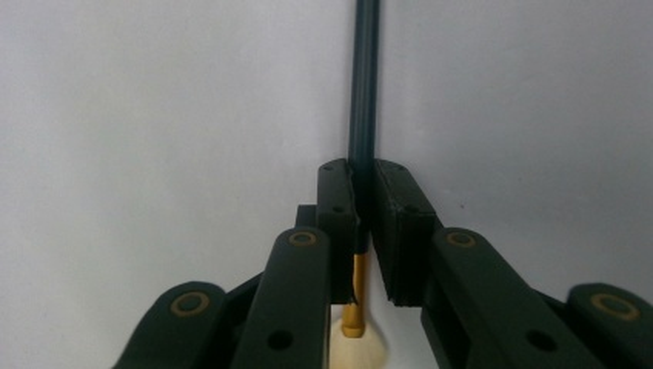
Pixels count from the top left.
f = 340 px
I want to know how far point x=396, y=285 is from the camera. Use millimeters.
78
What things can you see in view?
I can see my black gripper fingers and what looks like a paintbrush against a plain pale surface.
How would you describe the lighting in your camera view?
Soft and rather dim
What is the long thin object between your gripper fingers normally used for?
Painting, it looks like a brush
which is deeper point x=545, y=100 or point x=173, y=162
point x=173, y=162
